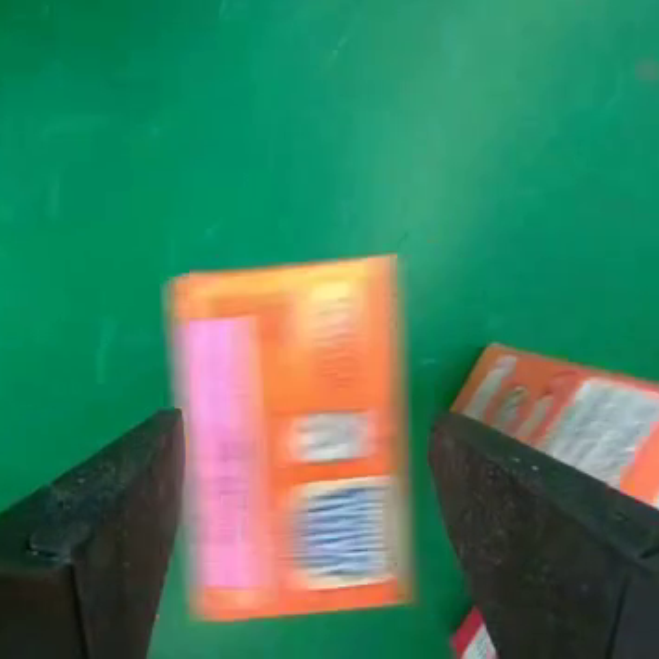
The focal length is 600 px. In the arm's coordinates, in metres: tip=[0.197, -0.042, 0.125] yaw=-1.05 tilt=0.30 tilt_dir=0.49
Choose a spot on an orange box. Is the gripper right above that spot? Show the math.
Orange box: at (283, 333)
Going straight down, the gripper lands at: (306, 427)
Offset right in the image ≈ -0.004 m
Offset up in the image ≈ 0.019 m
Image right, in the arm's axes = (cos(yaw), sin(yaw)) = (cos(-1.05), sin(-1.05)) = (0.498, -0.867)
Image up, in the arm's axes = (-sin(yaw), cos(yaw)) = (0.867, 0.498)
Move = offset right × image right + offset up × image up = -0.004 × (0.498, -0.867) + 0.019 × (0.867, 0.498) = (0.014, 0.013) m
New position = tip + move = (0.197, -0.042) + (0.014, 0.013) = (0.211, -0.029) m
Distance to move = √(0.014² + 0.013²) = 0.019 m
Lined up (within 0.02 m)? 0.019 < 0.02, so yes
